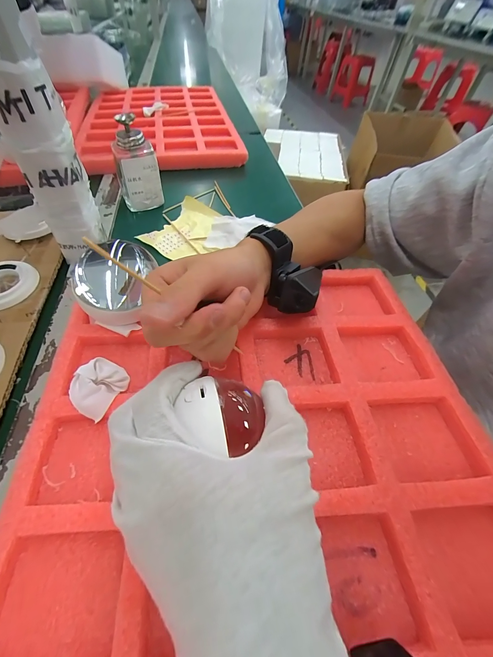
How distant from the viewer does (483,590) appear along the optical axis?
0.187 meters

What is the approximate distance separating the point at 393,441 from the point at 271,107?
190.6 centimetres

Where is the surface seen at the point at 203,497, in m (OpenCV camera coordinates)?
(-0.018, 0.067, 0.116)

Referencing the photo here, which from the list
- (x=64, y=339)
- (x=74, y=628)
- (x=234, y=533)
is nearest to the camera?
(x=234, y=533)

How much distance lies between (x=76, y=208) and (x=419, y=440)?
38.1 cm

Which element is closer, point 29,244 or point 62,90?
point 29,244

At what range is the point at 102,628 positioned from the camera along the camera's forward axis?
0.150 meters

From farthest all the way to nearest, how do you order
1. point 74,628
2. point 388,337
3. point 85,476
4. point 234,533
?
point 388,337 > point 85,476 > point 74,628 > point 234,533

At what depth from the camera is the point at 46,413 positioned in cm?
19.8

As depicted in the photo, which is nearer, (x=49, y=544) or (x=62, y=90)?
(x=49, y=544)

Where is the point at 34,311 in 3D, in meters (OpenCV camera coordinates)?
(-0.227, -0.020, 0.272)

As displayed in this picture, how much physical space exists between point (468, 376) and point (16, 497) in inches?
14.97

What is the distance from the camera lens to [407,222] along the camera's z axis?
1.024ft

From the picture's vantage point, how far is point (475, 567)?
0.193 metres

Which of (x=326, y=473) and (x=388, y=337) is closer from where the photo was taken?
(x=326, y=473)

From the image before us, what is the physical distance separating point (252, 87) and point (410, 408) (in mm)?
1822

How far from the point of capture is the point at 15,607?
0.496 feet

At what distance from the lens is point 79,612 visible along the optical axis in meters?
0.154

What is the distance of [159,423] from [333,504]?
0.421 feet

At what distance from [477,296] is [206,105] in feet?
2.419

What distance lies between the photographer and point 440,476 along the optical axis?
21.8cm

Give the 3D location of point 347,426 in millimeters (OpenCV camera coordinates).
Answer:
(77, 75, 231)

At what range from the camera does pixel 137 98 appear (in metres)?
0.675
